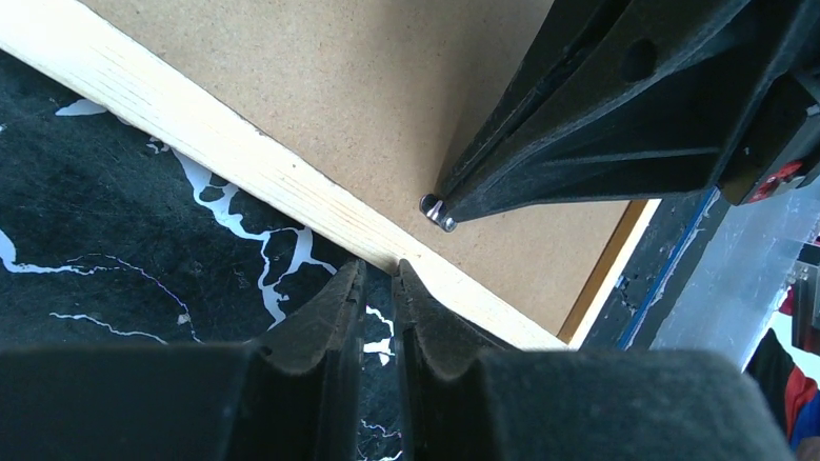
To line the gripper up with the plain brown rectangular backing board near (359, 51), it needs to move 4 mm left.
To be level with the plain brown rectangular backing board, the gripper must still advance 36 mm.
